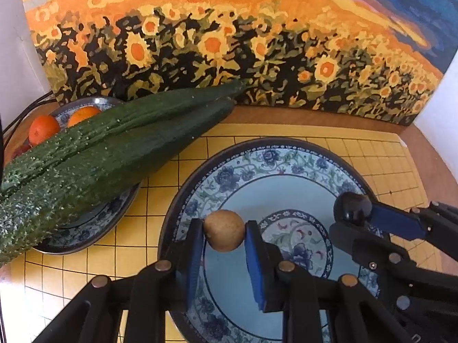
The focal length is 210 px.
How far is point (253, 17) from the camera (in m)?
0.127
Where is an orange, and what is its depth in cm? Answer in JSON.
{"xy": [82, 113], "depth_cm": 13.5}
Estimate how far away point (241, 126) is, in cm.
18.7
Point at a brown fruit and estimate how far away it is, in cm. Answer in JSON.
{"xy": [223, 226], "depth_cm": 10.9}
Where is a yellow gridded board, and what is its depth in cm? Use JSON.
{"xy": [380, 156], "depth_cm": 19.2}
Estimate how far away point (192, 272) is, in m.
0.079
